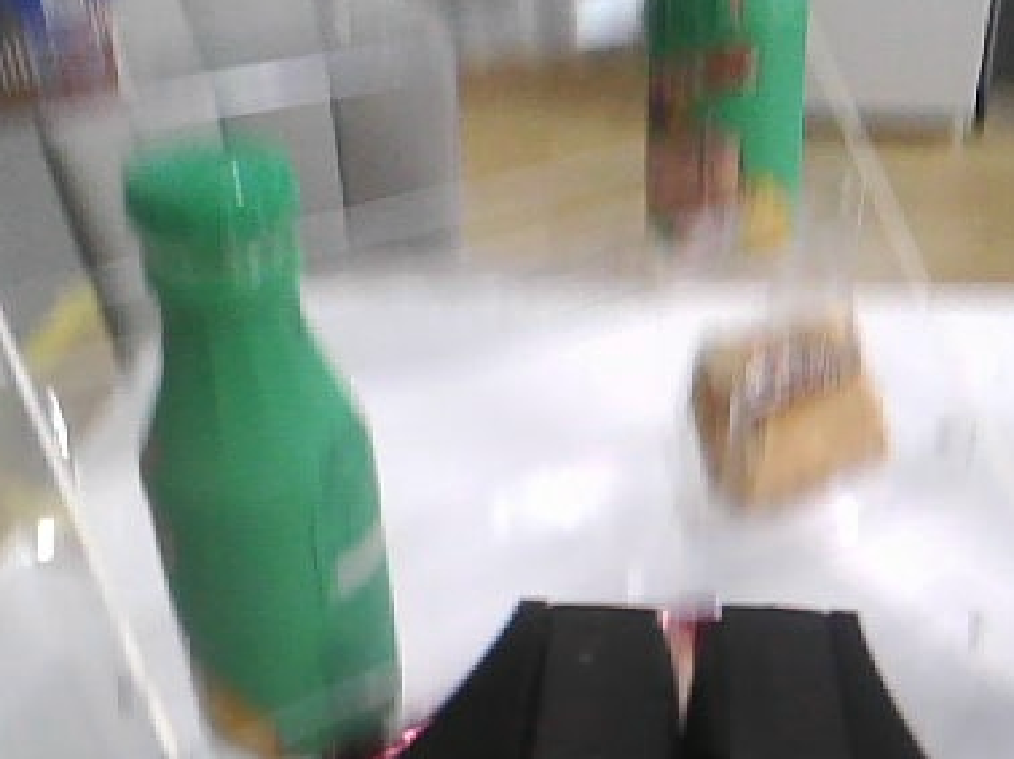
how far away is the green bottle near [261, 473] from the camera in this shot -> 36.6 centimetres
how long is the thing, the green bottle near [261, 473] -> 18.8 centimetres
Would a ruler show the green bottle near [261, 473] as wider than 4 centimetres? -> yes
